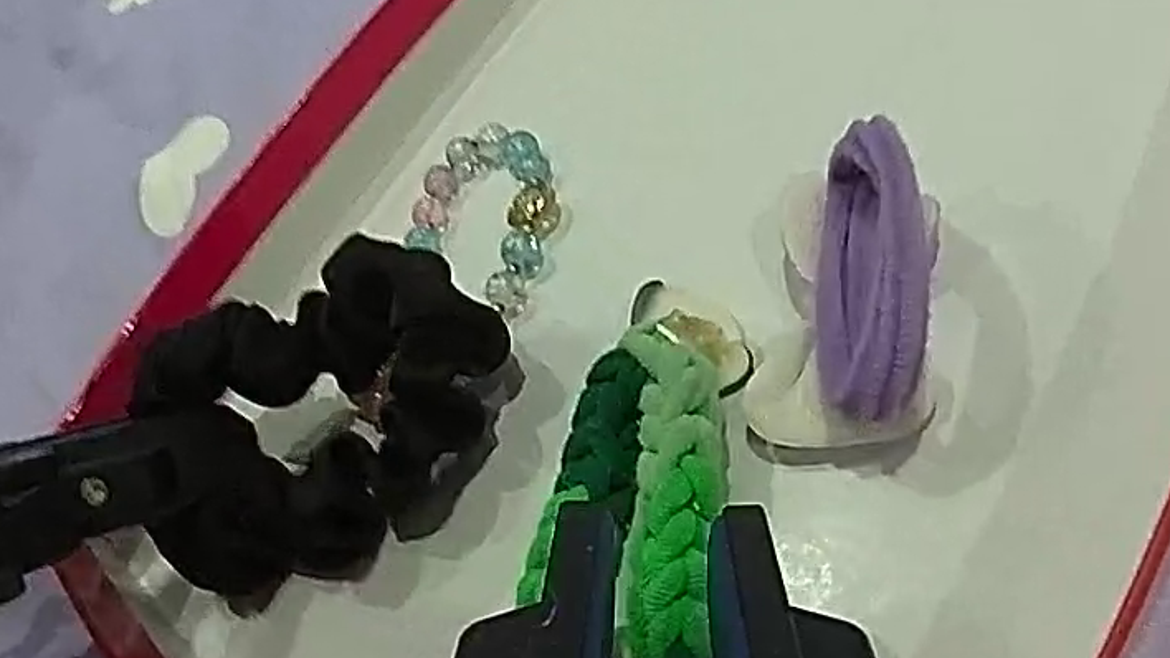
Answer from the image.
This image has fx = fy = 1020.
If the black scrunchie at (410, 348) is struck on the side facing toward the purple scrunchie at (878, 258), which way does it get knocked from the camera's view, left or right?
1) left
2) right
1)
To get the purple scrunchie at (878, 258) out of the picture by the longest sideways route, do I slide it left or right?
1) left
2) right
1)
